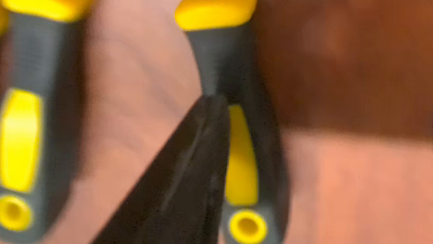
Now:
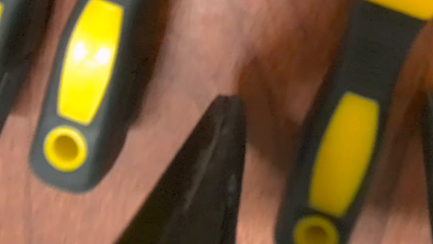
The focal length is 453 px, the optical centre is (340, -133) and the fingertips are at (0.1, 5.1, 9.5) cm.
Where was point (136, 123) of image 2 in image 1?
[82, 177]
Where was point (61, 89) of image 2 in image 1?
[1, 168]
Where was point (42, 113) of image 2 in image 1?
out of view
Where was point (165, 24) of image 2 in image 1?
[90, 95]
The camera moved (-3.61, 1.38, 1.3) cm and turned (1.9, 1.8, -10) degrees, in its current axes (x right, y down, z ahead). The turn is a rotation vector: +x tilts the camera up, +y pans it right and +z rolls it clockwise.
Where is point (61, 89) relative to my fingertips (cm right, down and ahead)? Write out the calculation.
Match in image 1: (1, 168)
Lens distortion: small
With the camera's turn undone = (1, 168) rotated by (-1.9, -1.8, 10) degrees = (-81, 130)
Parallax in x = -81 - 61 = -142 px
Pixels from centre = -81 - 340 = -421 px
Depth = (focal length × move right - pixels from centre × move ahead) / parallax = (453 × (-3.61) - (-421) × 1.3) / (-142) = (-1635.33 - (-547.3)) / (-142) = -1088.03 / (-142) = 7.7 cm
Right of the camera ≈ -4.7 cm
Down from the camera ≈ 3.5 cm
From the fingertips = (right, down, depth) - fingertips = (-4.7, 3.5, 7.7) - (0.1, 5.1, 9.5) = (-4.8, -1.6, -1.8) cm
Between the fingers? no
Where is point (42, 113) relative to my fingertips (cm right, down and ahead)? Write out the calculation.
Match in image 1: out of view, so can't triangulate
Estimated depth ≈ 8.6 cm
Right of the camera ≈ -5.6 cm
Down from the camera ≈ 4.3 cm
From the fingertips = (right, down, depth) - fingertips = (-5.6, 4.3, 8.6) - (0.1, 5.1, 9.5) = (-5.7, -0.8, -0.9) cm
Between the fingers? no
